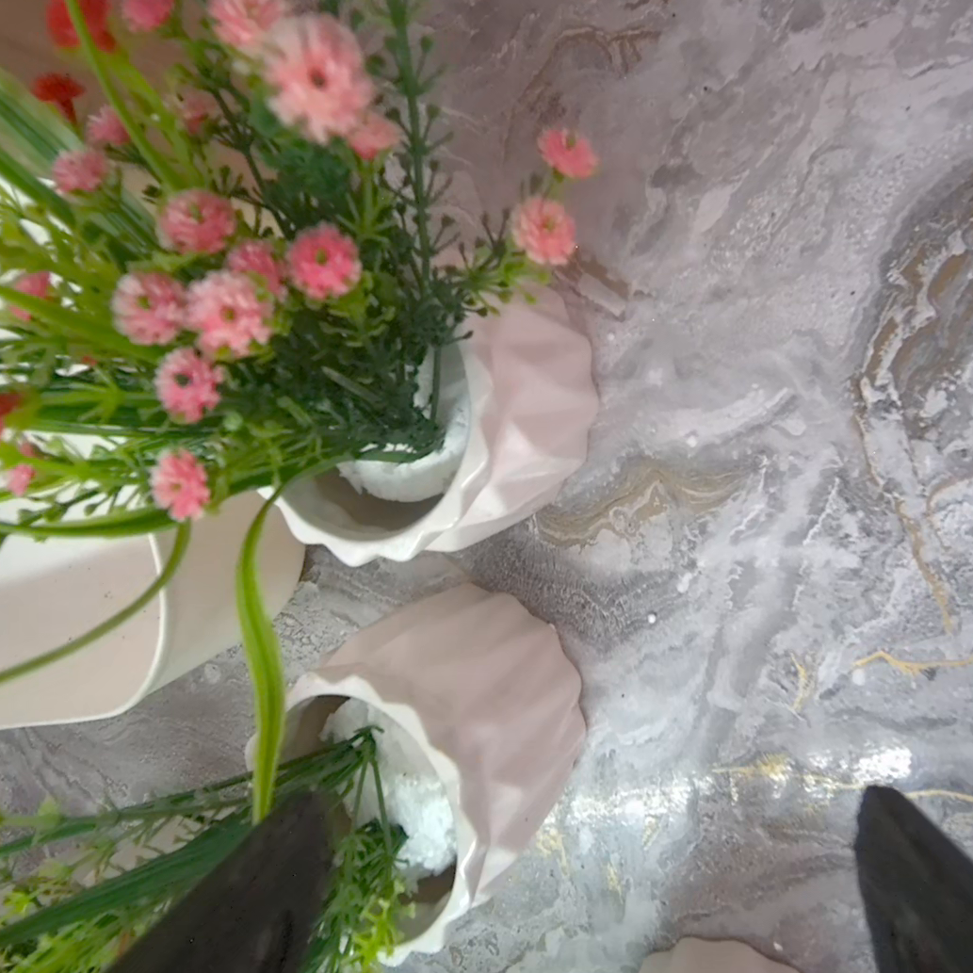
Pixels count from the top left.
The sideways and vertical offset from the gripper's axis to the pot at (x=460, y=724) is 3.7 cm left and 5.8 cm down.
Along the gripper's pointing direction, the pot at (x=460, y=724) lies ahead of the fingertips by 7.2 cm.
